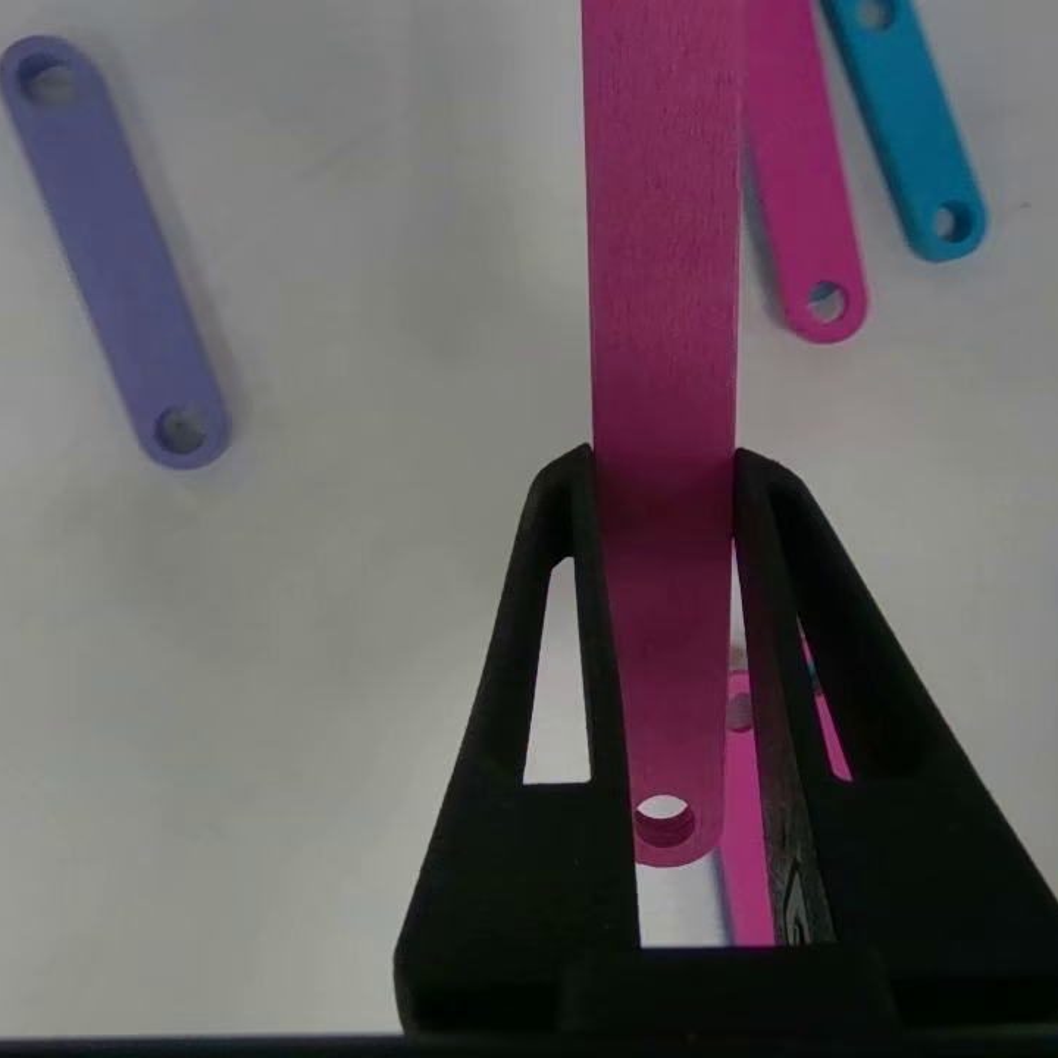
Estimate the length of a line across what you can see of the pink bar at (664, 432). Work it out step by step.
True span ≈ 1.7 cm
Opposite edges: (594, 432), (732, 432)
Span in pixels = 732 - 594 = 138 px
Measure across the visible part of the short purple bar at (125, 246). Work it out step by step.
True span ≈ 1.9 cm
Opposite edges: (71, 268), (162, 233)
Span in pixels = sqrt((162 - 71)^2 + (268 - 233)^2) = 97 px
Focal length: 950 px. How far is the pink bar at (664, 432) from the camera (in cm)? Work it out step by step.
Distance from the camera = focal length * true span / span in pixels = 950 * 1.7 / 138 = 11.7 cm
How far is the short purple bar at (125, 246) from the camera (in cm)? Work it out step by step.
Distance from the camera = focal length * true span / span in pixels = 950 * 1.9 / 97 = 18.6 cm
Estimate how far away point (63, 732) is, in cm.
20.3
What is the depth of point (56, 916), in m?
0.206
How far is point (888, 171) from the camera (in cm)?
21.9
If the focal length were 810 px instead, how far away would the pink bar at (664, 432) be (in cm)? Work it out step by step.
Distance from the camera = focal length * true span / span in pixels = 810 * 1.7 / 138 = 10.0 cm
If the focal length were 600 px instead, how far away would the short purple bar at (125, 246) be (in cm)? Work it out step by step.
Distance from the camera = focal length * true span / span in pixels = 600 * 1.9 / 97 = 11.8 cm
